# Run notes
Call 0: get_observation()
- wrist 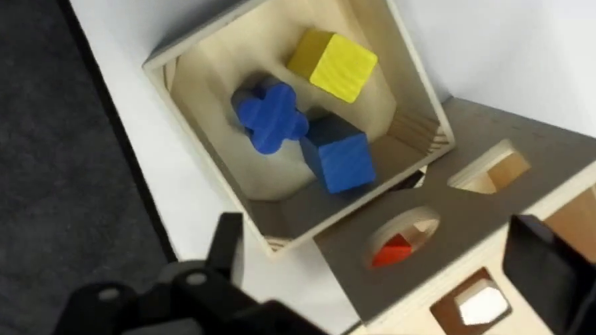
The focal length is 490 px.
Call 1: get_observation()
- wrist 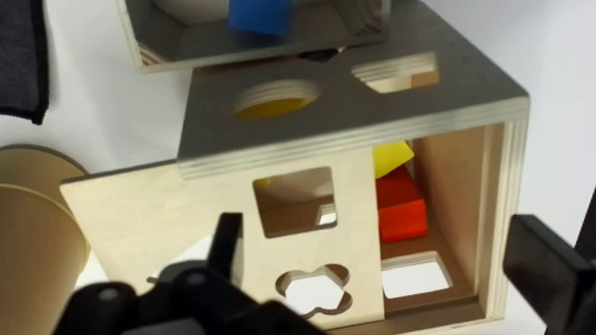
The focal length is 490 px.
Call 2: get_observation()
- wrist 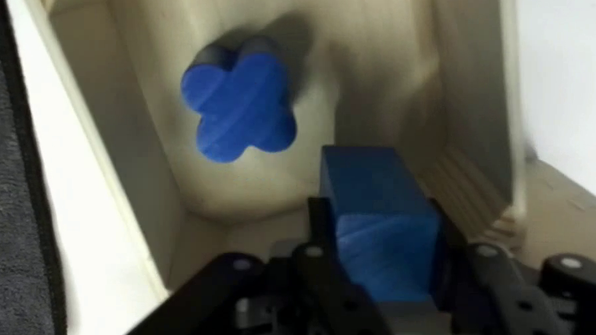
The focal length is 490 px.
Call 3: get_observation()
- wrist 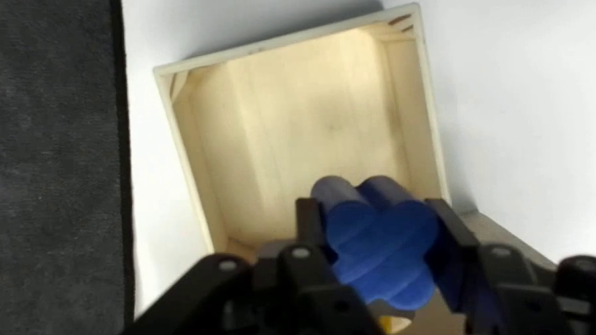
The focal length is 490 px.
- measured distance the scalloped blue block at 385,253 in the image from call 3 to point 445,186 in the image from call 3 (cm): 12.0
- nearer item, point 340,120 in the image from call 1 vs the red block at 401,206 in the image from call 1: point 340,120 in the image from call 1
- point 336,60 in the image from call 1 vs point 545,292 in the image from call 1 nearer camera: point 545,292 in the image from call 1
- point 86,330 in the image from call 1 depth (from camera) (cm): 9.4
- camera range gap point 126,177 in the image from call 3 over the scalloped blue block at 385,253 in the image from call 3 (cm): 15.7
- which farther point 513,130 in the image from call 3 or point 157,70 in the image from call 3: point 513,130 in the image from call 3
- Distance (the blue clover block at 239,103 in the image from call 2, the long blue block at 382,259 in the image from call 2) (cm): 6.9
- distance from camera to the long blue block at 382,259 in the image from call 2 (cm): 14.7
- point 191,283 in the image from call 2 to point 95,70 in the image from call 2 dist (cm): 8.5
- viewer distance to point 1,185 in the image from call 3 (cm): 29.8
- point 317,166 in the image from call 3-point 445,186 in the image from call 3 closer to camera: point 445,186 in the image from call 3
